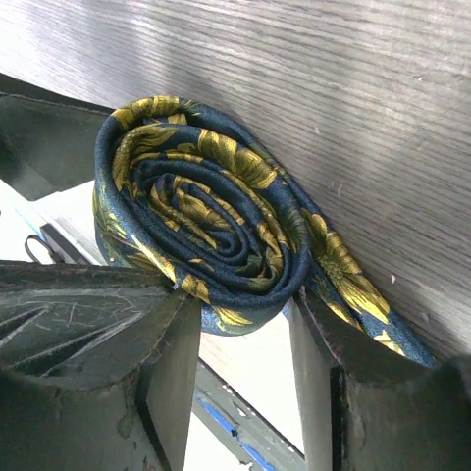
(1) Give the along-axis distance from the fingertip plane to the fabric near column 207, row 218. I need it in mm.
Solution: 14 mm
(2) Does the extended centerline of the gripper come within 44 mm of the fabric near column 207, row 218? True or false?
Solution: true
